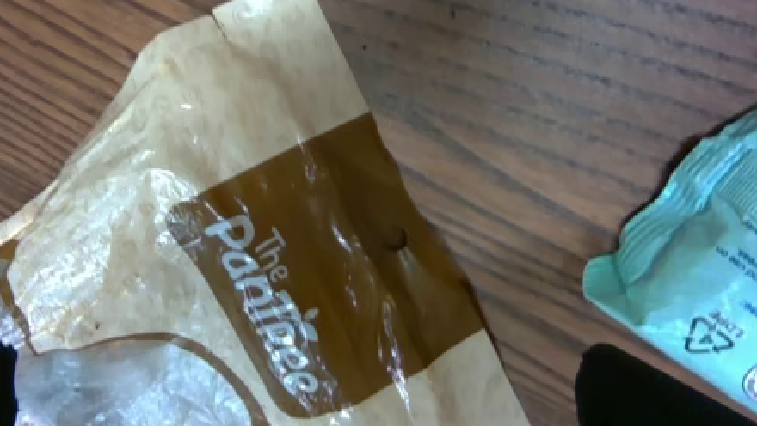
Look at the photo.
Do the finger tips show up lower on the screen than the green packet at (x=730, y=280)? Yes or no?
Yes.

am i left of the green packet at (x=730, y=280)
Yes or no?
Yes.

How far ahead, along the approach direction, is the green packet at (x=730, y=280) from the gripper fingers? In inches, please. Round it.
1 inch.

